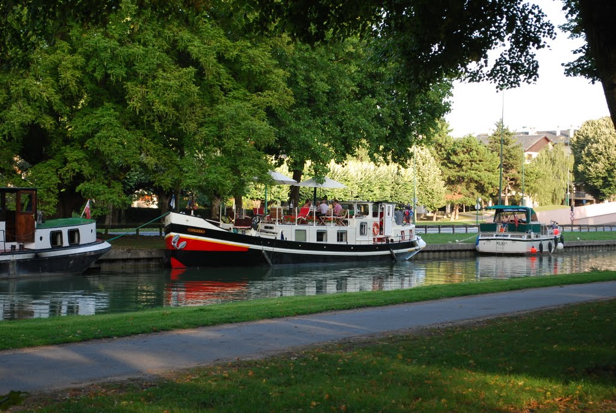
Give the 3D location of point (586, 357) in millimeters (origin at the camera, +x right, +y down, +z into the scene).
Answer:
(3777, 2054, 9820)

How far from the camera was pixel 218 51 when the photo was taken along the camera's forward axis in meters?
36.2

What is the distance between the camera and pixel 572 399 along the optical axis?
7.98 m

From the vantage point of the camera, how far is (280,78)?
37.8 metres

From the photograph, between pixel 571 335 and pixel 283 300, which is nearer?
pixel 571 335

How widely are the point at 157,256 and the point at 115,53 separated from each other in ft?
35.7

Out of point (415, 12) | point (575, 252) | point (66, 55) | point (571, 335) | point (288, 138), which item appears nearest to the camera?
point (571, 335)

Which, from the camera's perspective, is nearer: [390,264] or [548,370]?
[548,370]

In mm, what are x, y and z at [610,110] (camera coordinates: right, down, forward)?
(4061, -1282, 9719)

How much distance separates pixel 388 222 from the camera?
152 ft

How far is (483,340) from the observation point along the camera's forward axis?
11.6 m

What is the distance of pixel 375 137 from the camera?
4366cm

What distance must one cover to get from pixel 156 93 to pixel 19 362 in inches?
971

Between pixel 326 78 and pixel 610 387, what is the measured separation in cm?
3454

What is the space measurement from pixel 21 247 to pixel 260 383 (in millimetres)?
24997

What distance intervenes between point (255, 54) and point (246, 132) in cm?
416

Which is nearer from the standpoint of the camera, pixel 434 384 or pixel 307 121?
pixel 434 384

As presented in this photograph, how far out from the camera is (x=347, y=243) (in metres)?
43.8

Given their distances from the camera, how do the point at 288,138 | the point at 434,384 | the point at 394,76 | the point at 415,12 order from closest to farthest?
the point at 434,384 → the point at 415,12 → the point at 394,76 → the point at 288,138

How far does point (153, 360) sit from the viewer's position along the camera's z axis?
34.4ft

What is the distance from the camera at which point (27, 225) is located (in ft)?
102

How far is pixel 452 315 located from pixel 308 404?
8.31 m

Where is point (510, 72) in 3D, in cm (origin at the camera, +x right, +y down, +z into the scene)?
(540, -358, 1934)
